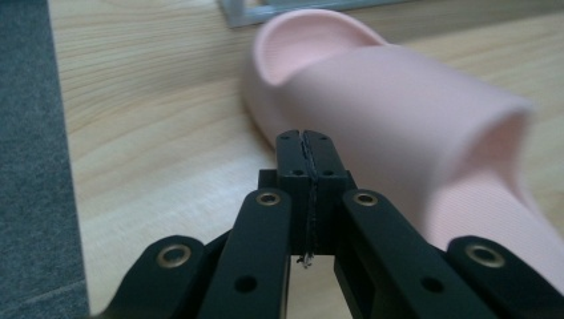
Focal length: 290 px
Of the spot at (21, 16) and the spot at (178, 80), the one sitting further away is the spot at (21, 16).
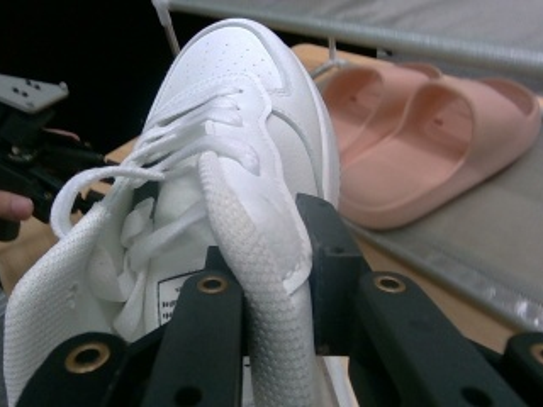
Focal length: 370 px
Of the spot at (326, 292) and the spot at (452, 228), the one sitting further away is the spot at (452, 228).
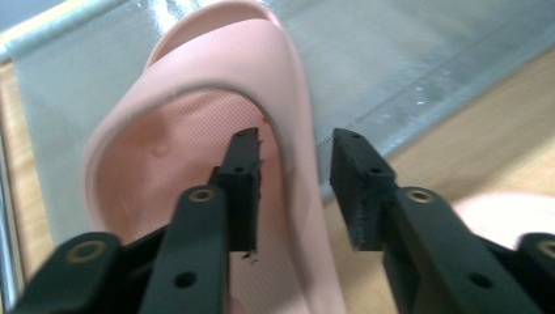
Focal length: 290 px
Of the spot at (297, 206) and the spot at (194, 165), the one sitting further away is the spot at (194, 165).
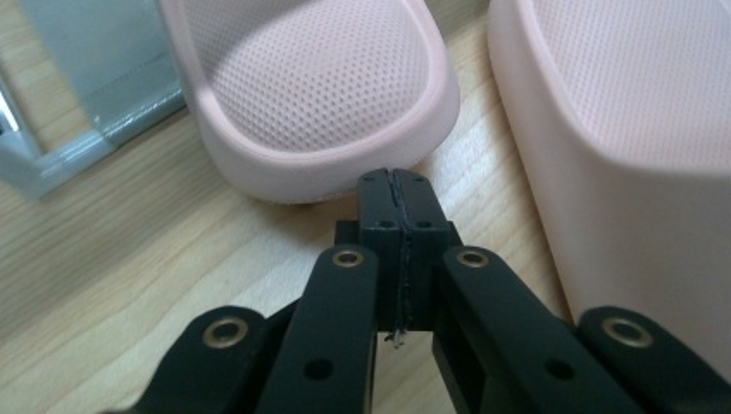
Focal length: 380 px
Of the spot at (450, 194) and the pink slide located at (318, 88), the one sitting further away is the spot at (450, 194).
